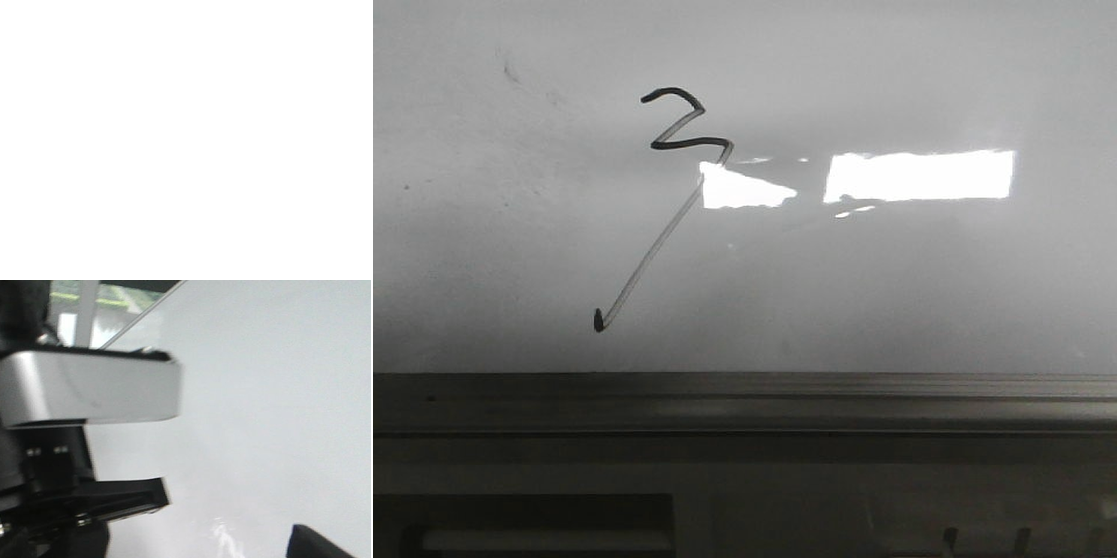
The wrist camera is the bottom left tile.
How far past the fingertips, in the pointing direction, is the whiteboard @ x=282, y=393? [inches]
About 13.1 in.
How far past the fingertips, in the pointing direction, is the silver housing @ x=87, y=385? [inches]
About 1.1 in.
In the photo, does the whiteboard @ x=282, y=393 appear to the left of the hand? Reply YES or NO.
NO.
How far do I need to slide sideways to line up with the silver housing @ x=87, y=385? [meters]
Left 0.026 m.
